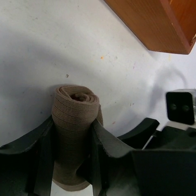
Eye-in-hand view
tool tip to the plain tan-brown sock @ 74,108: 1.5 inches
